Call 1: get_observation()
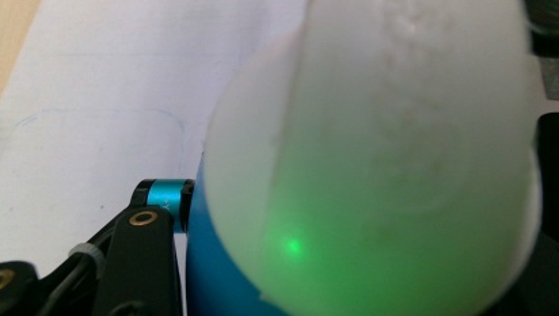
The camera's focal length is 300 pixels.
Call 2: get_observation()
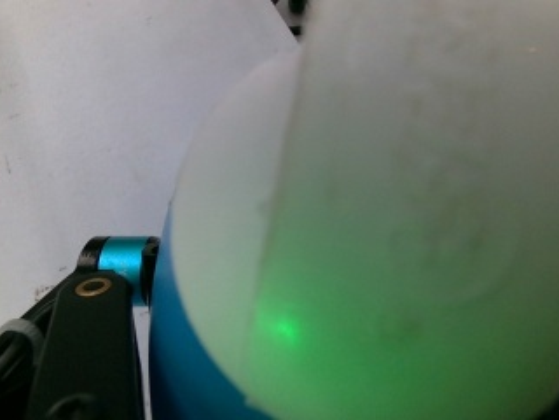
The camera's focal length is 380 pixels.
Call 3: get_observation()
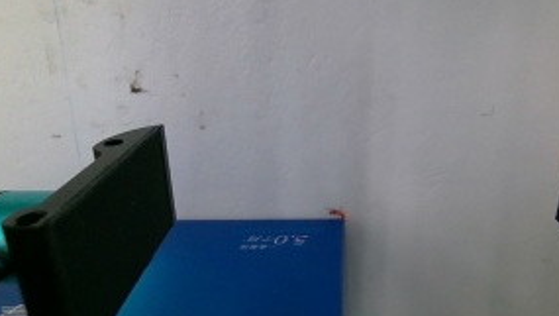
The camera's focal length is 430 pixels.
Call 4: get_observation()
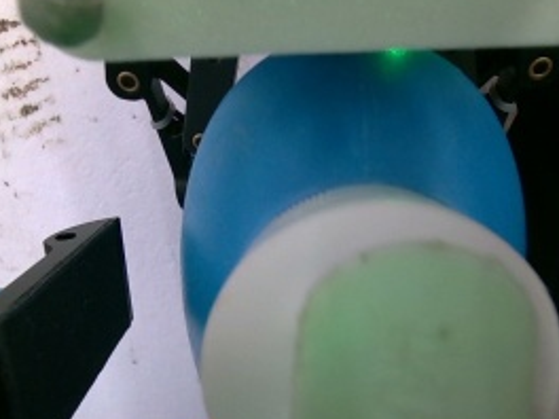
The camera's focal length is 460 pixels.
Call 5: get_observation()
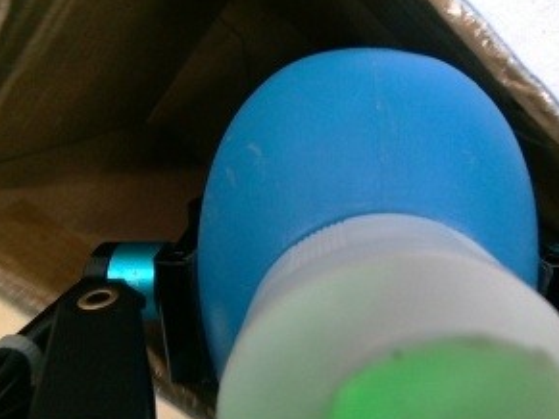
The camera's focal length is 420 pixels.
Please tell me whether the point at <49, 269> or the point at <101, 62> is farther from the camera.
the point at <101, 62>

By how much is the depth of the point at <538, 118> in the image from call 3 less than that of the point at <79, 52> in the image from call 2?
0.075 m

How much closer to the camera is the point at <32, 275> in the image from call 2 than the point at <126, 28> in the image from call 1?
0.105 m

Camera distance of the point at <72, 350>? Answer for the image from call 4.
about 0.081 m

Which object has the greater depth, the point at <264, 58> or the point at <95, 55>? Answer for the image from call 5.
the point at <264, 58>

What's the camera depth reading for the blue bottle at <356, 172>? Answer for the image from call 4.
about 0.070 m

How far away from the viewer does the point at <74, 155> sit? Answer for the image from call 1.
about 0.291 m

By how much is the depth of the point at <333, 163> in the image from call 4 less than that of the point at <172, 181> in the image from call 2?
0.194 m

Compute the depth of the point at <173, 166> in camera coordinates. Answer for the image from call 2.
about 0.269 m

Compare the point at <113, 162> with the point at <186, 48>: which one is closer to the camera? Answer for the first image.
the point at <113, 162>

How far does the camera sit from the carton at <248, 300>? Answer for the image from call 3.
about 0.178 m

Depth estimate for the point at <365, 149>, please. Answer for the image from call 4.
about 0.071 m

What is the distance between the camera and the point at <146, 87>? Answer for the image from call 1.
about 0.318 m

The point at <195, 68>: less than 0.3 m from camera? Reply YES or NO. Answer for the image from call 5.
YES

